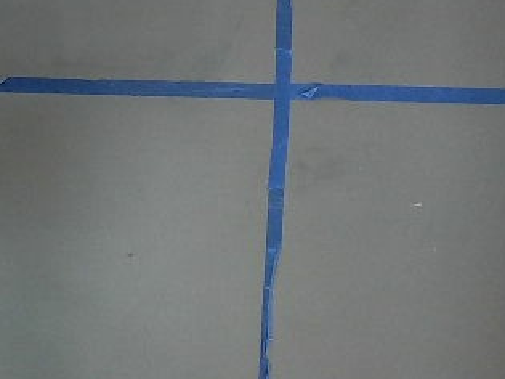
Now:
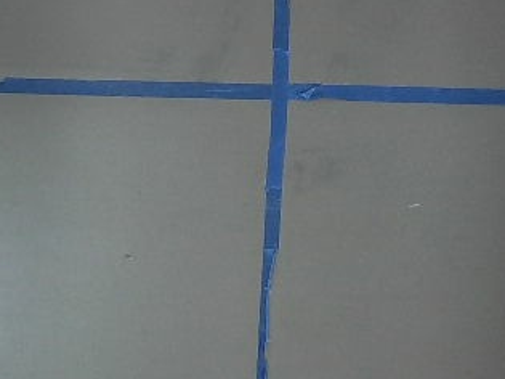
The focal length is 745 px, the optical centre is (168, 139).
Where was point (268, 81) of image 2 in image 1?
[270, 80]
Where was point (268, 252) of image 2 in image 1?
[270, 252]
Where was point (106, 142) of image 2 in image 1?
[108, 141]
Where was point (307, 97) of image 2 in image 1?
[309, 96]
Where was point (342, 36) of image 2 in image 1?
[344, 35]
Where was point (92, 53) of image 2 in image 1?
[94, 52]
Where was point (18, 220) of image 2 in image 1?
[20, 219]
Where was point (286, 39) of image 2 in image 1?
[288, 38]
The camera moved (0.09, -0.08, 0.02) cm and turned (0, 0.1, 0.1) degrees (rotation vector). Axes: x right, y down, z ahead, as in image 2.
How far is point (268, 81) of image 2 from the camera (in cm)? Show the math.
Same point in image 1: (270, 80)
Lens distortion: small
Corrected for the turn = (270, 80) rotated by (0, -0.1, -0.1) degrees = (269, 80)
Disparity in x = 269 − 268 = 1 px, too small to triangulate
Depth ≈ 46.2 cm
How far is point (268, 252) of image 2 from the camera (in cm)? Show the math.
Same point in image 1: (270, 252)
Lens distortion: small
Corrected for the turn = (270, 252) rotated by (0, -0.1, -0.1) degrees = (269, 252)
Disparity in x = 269 − 268 = 1 px, too small to triangulate
Depth ≈ 47.7 cm
